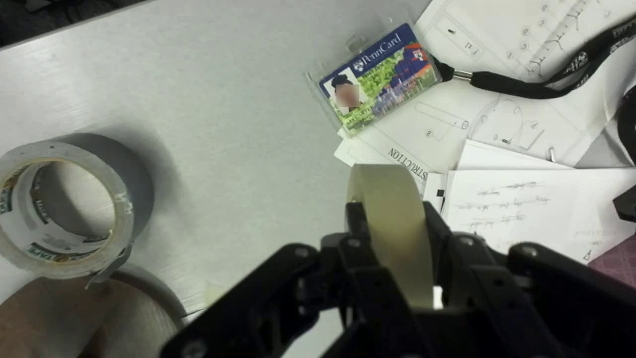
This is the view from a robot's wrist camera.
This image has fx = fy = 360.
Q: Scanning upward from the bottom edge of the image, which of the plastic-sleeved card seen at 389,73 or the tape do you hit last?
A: the plastic-sleeved card
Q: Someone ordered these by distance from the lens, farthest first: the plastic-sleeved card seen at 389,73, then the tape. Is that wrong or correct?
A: correct
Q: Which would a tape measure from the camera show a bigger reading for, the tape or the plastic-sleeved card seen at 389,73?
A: the plastic-sleeved card
